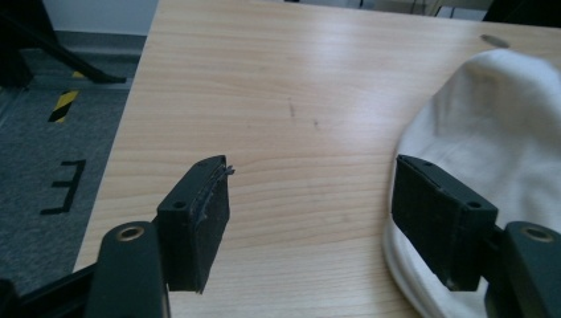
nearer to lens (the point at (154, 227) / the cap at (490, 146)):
the point at (154, 227)
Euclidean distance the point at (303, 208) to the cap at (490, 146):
0.14m
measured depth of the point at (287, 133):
0.26m
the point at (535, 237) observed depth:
0.06m
